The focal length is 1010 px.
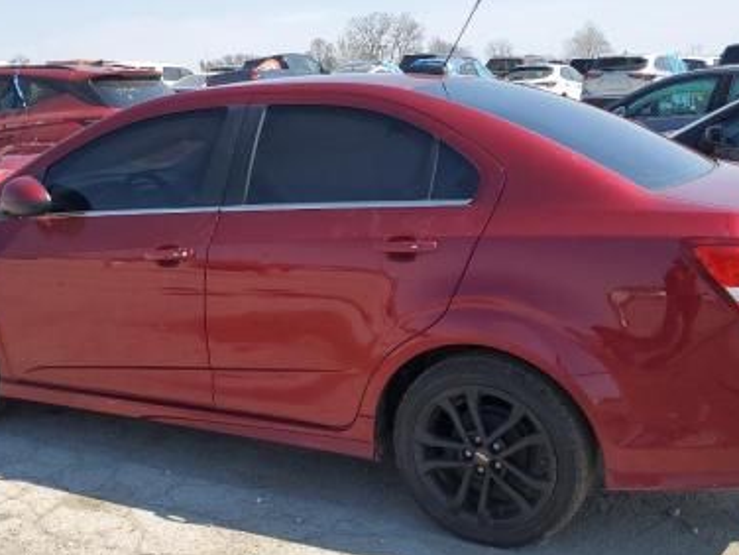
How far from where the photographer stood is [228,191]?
4.06 m

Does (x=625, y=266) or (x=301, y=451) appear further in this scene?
(x=301, y=451)

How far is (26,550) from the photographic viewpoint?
3.74m

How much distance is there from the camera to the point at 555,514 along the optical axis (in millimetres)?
3501

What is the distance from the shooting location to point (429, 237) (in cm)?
357

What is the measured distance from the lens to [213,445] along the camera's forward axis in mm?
4761

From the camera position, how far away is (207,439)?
15.9 ft

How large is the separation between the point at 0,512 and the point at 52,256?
3.70 ft

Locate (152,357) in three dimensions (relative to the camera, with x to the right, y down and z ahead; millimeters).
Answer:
(-924, 338, 4240)

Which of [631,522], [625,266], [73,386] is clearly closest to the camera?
[625,266]

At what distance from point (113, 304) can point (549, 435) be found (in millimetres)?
1958

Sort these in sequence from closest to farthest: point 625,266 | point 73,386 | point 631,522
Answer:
point 625,266, point 631,522, point 73,386

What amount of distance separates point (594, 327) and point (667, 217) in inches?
16.5

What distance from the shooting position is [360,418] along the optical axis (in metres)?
3.79

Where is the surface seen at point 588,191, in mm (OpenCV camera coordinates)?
(734, -287, 3423)

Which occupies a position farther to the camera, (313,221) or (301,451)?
(301,451)

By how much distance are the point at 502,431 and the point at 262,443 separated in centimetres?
160

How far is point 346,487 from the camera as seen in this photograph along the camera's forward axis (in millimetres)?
4276

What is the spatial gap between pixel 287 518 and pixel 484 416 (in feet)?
3.10

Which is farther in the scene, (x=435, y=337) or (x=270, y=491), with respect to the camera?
(x=270, y=491)

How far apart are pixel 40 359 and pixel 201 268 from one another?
3.63 feet

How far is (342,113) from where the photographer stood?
391 cm

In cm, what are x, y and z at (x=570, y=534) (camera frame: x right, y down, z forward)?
(74, 95, 376)
